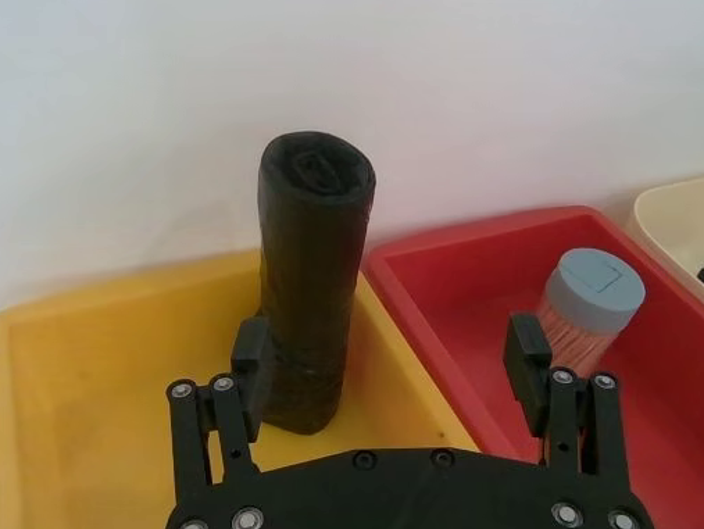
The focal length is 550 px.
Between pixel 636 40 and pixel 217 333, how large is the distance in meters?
0.30

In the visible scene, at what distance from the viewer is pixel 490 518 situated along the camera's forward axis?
0.10 metres

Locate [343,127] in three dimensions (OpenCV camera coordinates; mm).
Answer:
(-4, -70, 280)

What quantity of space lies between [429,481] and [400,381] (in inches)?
6.20

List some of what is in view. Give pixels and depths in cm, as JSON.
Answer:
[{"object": "plain black roll", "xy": [311, 297], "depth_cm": 23.0}]

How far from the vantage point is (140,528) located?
25.9 centimetres

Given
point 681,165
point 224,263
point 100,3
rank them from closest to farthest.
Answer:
point 100,3, point 224,263, point 681,165

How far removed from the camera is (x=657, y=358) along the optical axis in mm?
343

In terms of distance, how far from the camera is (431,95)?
287 millimetres

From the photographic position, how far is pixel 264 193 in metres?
0.21

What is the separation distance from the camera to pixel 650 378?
350mm

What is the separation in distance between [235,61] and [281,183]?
0.07 m

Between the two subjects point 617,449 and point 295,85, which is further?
point 295,85

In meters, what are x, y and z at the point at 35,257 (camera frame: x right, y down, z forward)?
(-0.151, -0.003, 0.265)

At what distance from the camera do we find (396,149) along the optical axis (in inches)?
11.89

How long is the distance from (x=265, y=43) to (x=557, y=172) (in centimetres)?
22.3

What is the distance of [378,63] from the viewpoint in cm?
26.3

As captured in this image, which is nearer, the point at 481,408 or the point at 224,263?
the point at 481,408
